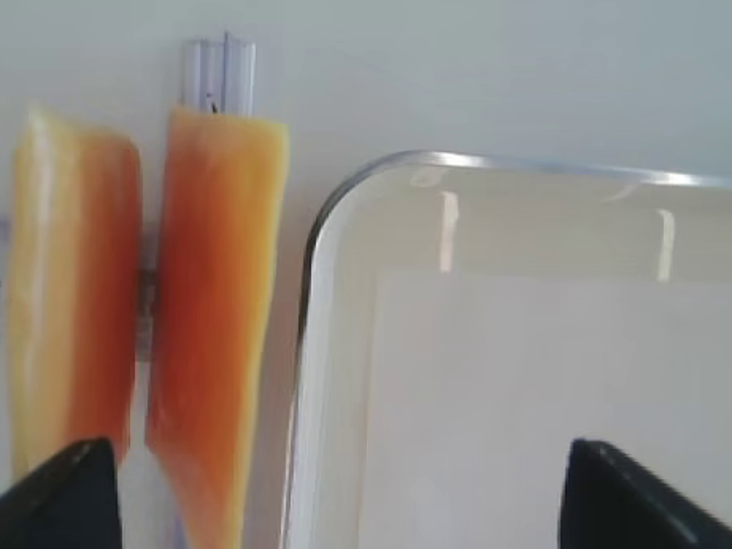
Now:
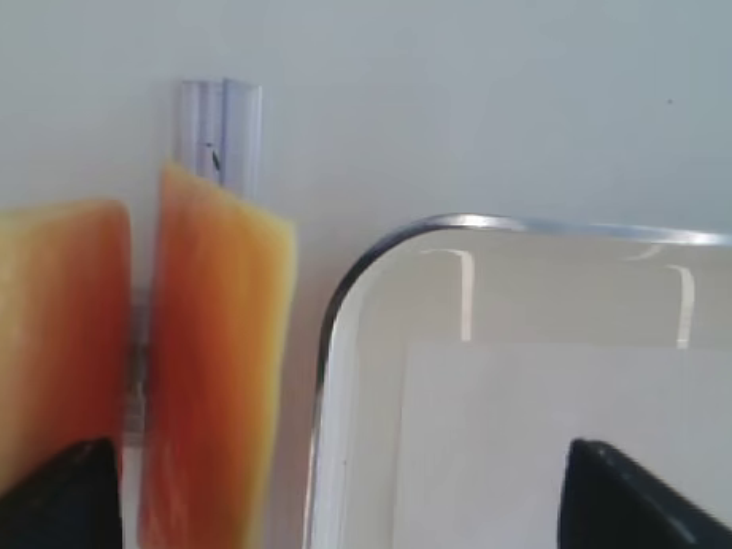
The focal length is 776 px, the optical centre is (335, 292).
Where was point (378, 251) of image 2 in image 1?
[355, 188]
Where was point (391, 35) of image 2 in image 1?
[364, 1]
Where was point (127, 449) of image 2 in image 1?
[138, 363]
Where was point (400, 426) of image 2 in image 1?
[375, 340]
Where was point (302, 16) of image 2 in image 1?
out of view
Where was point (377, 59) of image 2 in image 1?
[352, 22]
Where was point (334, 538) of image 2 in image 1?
[318, 439]
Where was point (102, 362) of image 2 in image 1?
[124, 269]
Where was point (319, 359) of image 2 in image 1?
[305, 282]
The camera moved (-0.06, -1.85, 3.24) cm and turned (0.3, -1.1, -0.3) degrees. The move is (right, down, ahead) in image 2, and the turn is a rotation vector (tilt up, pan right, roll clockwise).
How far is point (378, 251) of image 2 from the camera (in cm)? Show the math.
Same point in image 1: (355, 188)
Lens distortion: small
With the camera's turn undone = (355, 188) rotated by (-0.3, 1.1, 0.3) degrees = (370, 192)
Shift in y = 192 - 251 = -59 px
Pixels from centre = 192 - 292 = -100 px
Depth = (focal length × move down - pixels from centre × move ahead) / shift = (776 × (-1.85) - (-100) × 3.24) / (-59) = (-1435.6 - (-324)) / (-59) = -1111.6 / (-59) = 18.8 cm
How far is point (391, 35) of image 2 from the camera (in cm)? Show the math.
Same point in image 1: (364, 1)
Lens distortion: small
With the camera's turn undone = (364, 1) rotated by (-0.3, 1.1, 0.3) degrees = (380, 6)
Shift in y = 6 - 35 = -29 px
Pixels from centre = 6 - 292 = -286 px
Depth = (focal length × move down - pixels from centre × move ahead) / shift = (776 × (-1.85) - (-286) × 3.24) / (-29) = (-1435.6 - (-926.64)) / (-29) = -508.96 / (-29) = 17.6 cm
